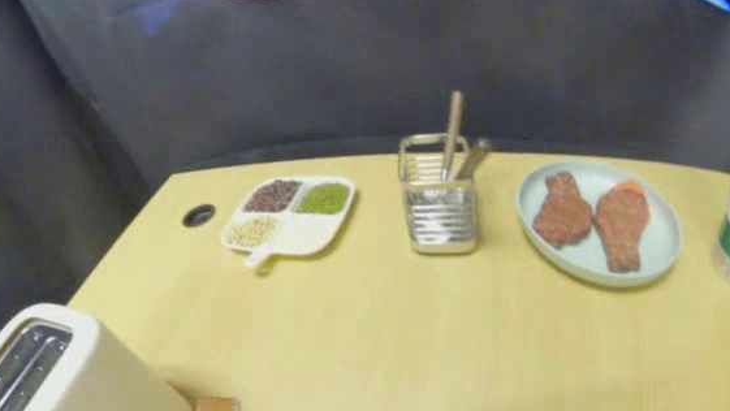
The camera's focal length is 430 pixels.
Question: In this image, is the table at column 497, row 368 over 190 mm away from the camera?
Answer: Yes

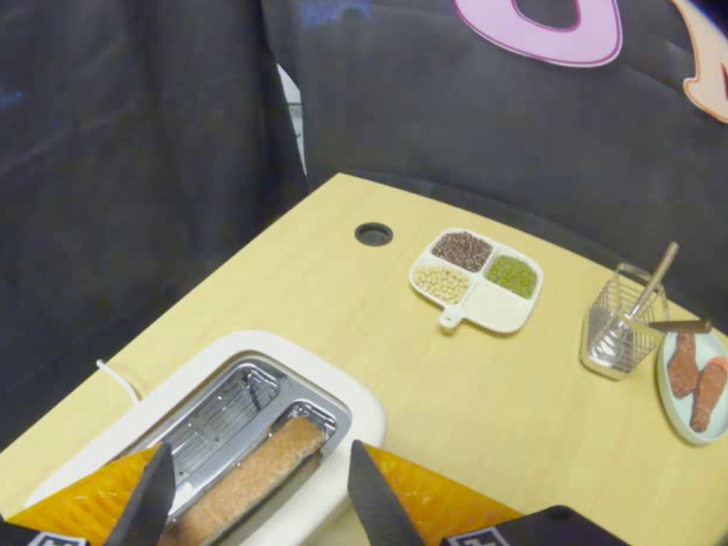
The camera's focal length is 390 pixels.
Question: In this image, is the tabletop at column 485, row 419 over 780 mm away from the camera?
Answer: No

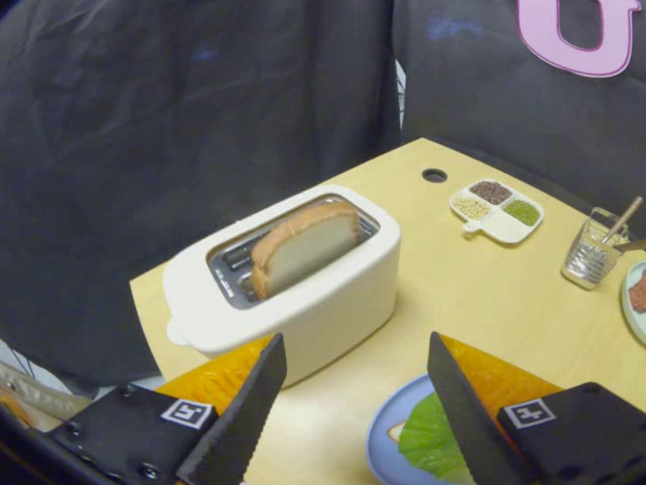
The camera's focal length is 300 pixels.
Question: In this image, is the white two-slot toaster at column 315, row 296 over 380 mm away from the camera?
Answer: No

